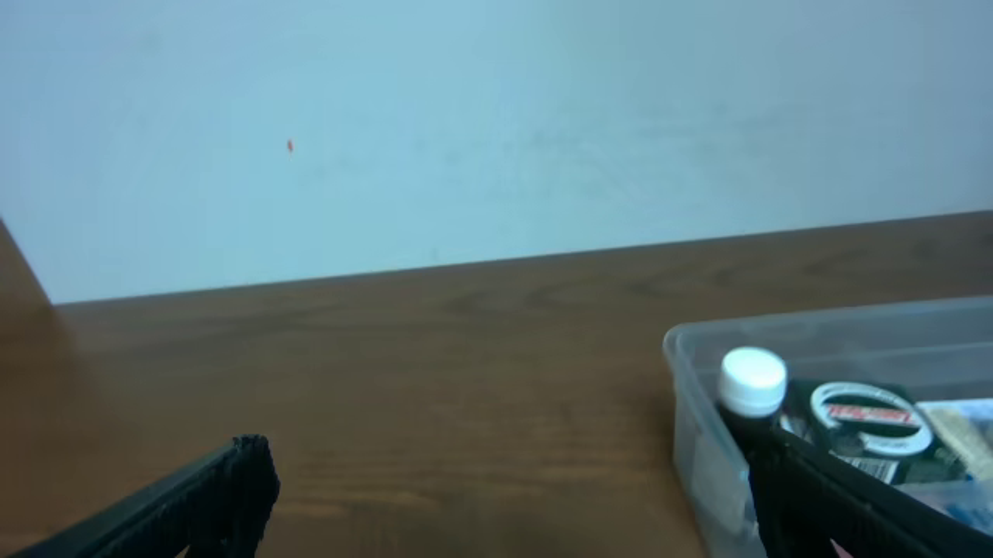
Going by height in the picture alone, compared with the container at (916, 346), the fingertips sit lower.
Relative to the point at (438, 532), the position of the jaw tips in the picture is higher.
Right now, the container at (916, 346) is 0.350m from the gripper tips.
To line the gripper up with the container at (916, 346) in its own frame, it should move 0.267m right and 0.107m down.
